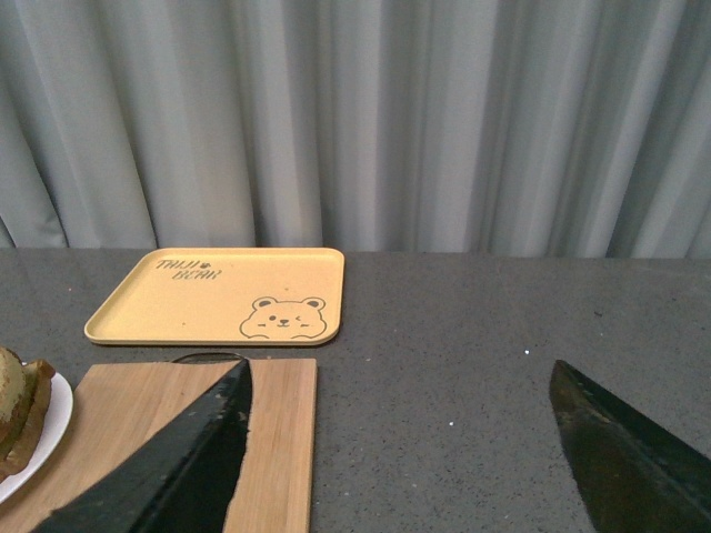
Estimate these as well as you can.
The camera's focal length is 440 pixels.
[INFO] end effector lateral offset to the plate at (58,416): left by 276 mm
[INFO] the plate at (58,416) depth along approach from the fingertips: 198 mm
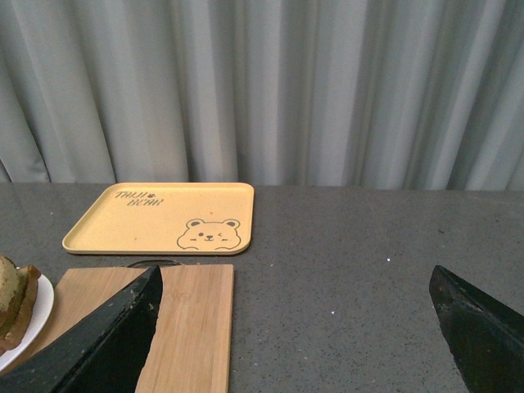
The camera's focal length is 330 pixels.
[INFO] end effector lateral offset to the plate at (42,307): left by 275 mm
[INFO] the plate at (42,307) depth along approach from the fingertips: 198 mm
